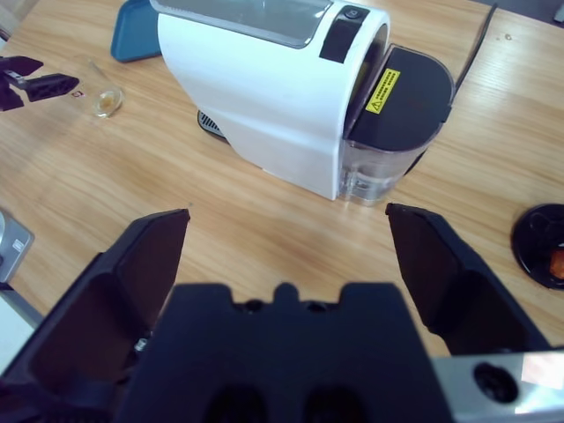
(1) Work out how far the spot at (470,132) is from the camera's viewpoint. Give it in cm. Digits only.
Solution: 37.7
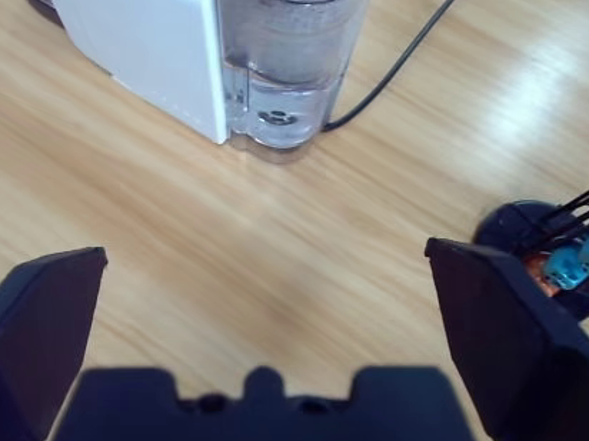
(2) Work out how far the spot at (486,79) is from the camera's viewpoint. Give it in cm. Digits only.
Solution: 44.1
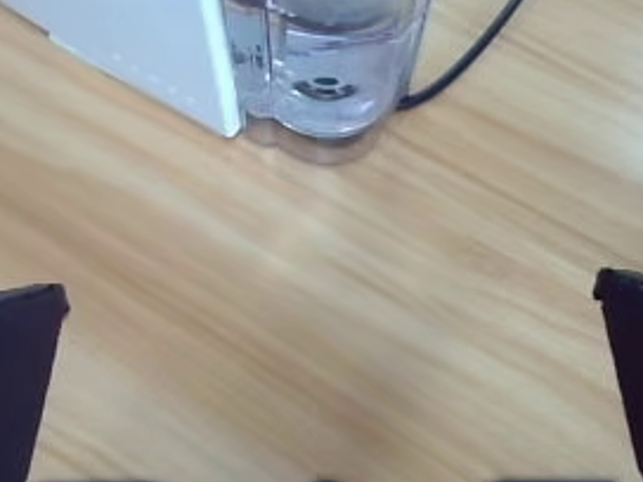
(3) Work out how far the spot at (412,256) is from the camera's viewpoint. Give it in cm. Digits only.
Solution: 36.0
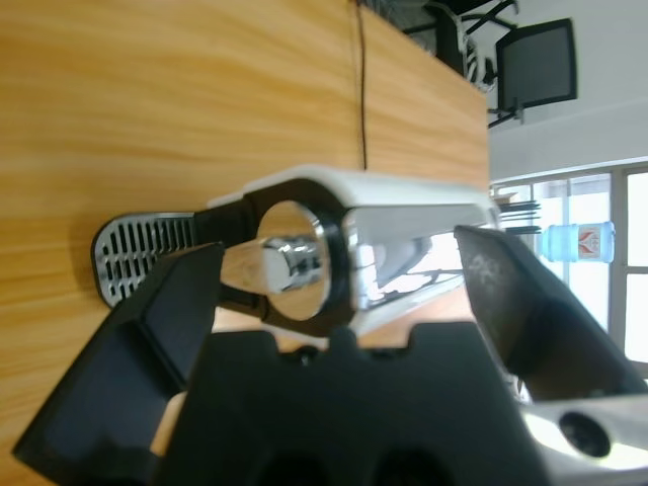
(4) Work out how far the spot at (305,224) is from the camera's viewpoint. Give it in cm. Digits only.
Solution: 14.8
